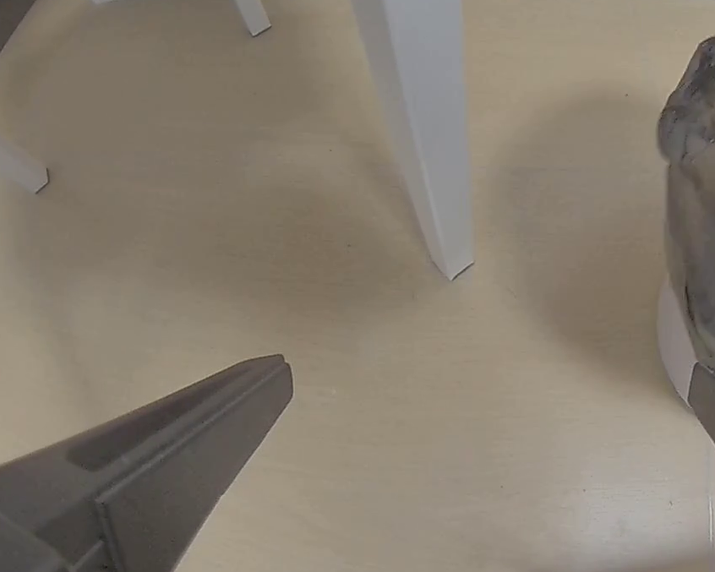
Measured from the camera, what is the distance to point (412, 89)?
12.7 centimetres

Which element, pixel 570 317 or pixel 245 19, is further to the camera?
pixel 245 19

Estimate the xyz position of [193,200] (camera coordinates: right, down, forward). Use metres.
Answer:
(-0.163, -0.076, 0.430)

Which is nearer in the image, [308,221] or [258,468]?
[258,468]

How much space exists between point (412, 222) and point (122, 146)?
0.348 metres

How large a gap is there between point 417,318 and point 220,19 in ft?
1.474

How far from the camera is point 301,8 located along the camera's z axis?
47.0cm

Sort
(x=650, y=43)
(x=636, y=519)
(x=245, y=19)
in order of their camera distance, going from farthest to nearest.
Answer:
(x=245, y=19) → (x=650, y=43) → (x=636, y=519)

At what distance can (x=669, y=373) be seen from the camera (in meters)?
0.285

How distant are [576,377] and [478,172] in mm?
190

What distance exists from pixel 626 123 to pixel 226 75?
43.7cm

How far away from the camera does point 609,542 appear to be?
27.5 centimetres

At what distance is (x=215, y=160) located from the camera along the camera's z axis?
0.437m

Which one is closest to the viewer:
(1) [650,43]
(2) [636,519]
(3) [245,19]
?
(2) [636,519]

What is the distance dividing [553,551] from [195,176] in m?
0.444

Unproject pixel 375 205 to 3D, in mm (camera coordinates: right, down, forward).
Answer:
(15, -69, 382)

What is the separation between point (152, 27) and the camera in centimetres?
52.7

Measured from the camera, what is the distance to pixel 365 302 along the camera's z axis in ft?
1.193

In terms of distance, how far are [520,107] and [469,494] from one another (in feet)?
1.096

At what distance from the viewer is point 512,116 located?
370mm

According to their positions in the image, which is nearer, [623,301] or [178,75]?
[623,301]

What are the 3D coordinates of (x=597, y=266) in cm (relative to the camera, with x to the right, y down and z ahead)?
(19.0, -0.8, 32.0)

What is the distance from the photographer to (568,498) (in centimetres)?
29.0
